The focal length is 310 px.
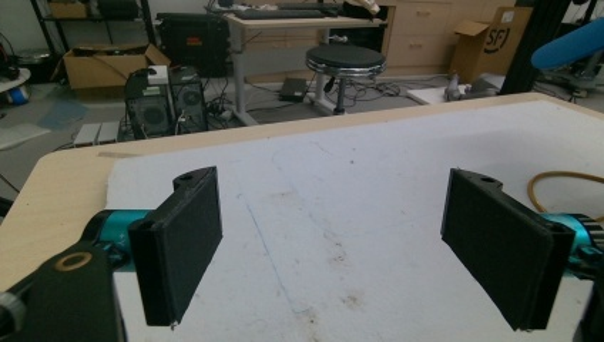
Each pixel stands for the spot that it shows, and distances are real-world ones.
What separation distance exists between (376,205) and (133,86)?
1441mm

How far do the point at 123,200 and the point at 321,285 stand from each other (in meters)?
0.23

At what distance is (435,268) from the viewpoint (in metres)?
0.26

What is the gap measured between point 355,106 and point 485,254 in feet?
7.52

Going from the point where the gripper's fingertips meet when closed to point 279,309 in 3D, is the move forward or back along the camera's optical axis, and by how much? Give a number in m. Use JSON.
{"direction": "forward", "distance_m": 0.113}

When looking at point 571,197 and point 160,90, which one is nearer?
point 571,197

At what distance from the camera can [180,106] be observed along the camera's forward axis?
5.207 ft

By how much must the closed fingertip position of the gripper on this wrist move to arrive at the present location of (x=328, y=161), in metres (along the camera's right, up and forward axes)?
(0.024, 0.019, 0.281)

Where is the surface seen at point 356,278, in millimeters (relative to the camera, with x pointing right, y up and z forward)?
(44, -87, 251)

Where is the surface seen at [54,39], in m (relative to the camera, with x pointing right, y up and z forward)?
(-2.011, 1.073, 2.493)

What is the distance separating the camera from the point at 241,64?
5.780 feet

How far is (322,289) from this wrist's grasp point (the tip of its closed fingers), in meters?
0.15

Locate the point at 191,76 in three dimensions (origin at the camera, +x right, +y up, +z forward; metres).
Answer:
(-0.585, 0.502, 1.631)

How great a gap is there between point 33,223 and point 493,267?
39.8 centimetres

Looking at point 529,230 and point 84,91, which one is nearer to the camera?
point 529,230

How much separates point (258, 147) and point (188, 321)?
0.24m

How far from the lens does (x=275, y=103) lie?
227.8 cm

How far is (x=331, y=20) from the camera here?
4.897ft

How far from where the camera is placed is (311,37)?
2431 mm

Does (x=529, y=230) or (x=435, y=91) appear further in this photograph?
(x=435, y=91)

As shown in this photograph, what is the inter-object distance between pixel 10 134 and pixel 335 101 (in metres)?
2.01

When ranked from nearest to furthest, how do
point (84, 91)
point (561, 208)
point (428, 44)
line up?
point (561, 208) < point (84, 91) < point (428, 44)

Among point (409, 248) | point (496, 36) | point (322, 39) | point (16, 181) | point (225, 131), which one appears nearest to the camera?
point (409, 248)

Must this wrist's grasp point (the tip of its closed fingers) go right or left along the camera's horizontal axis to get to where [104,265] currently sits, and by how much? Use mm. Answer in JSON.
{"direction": "left", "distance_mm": 48}

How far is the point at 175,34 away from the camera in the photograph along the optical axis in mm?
2522

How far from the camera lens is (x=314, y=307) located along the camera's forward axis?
0.751 ft

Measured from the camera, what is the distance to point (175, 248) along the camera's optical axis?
0.07m
